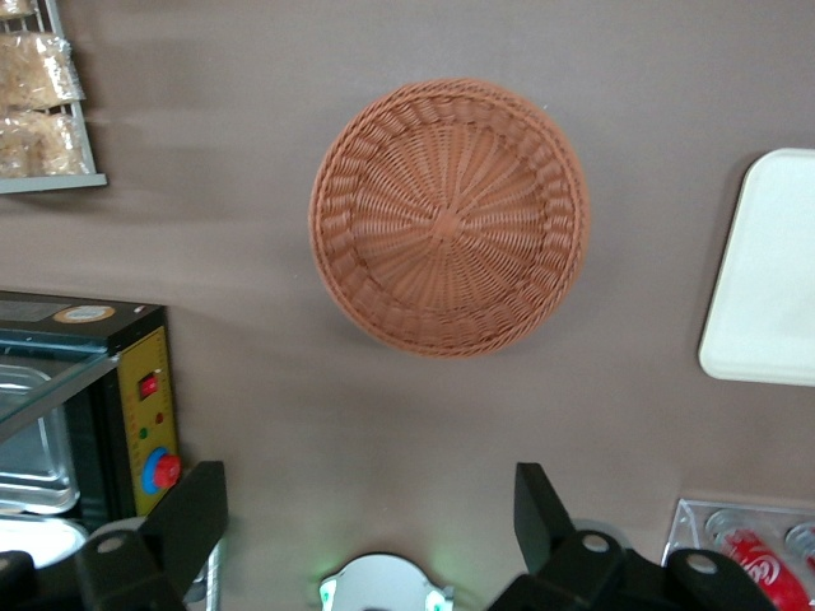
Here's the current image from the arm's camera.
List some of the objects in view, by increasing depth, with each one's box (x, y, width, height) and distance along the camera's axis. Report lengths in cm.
1. clear plastic food bag: [0, 32, 83, 77]; 51.1 cm
2. clear plastic food bag: [8, 111, 81, 65]; 53.3 cm
3. black and yellow oven: [0, 291, 181, 241]; 54.2 cm
4. round wicker basket: [309, 79, 281, 279]; 55.5 cm
5. white plastic tray: [699, 149, 116, 237]; 58.0 cm
6. clear plastic container: [0, 364, 79, 150]; 60.3 cm
7. clear plastic container: [663, 499, 152, 112]; 62.6 cm
8. red soda can: [705, 509, 107, 102]; 63.6 cm

